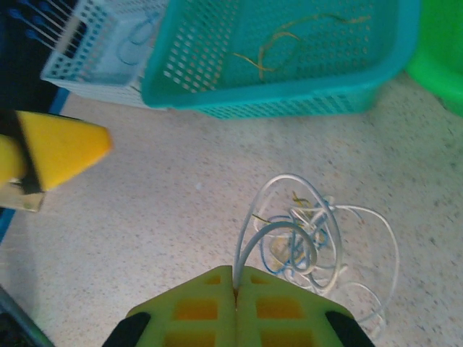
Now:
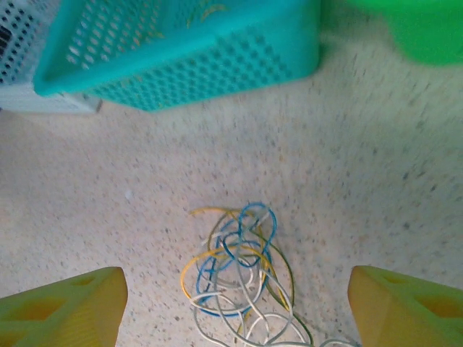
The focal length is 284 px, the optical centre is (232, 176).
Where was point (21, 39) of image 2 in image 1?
[95, 32]
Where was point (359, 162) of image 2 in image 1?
[400, 187]
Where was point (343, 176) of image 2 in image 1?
[386, 196]
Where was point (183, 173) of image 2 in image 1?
[249, 175]
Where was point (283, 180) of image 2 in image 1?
[336, 192]
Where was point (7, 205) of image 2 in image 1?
[82, 181]
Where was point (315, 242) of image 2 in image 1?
[358, 243]
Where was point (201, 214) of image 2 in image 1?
[265, 211]
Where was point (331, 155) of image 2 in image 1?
[378, 178]
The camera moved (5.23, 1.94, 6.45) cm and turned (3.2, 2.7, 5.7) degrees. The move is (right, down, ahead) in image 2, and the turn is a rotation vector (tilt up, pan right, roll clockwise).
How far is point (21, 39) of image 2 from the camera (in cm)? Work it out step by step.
In image 1: (95, 32)
Lens distortion: small
With the camera's turn undone = (95, 32) rotated by (-3.2, -2.7, -5.7) degrees = (69, 63)
Shift in x = 69 − 21 = 48 px
Pixels from centre = 69 − 232 = -163 px
Depth = (focal length × move right − pixels from centre × move ahead) ÷ shift = (284 × 5.23 − (-163) × 6.45) ÷ 48 = (1485.32 − (-1051.35)) ÷ 48 = 2536.67 ÷ 48 = 52.8 cm
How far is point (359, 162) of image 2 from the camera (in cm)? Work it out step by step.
In image 1: (400, 187)
Lens distortion: small
With the camera's turn undone = (400, 187) rotated by (-3.2, -2.7, -5.7) degrees = (384, 187)
Shift in x = 384 − 359 = 25 px
Pixels from centre = 384 − 232 = 152 px
Depth = (focal length × move right − pixels from centre × move ahead) ÷ shift = (284 × 5.23 − 152 × 6.45) ÷ 25 = (1485.32 − 980.4) ÷ 25 = 504.92 ÷ 25 = 20.2 cm
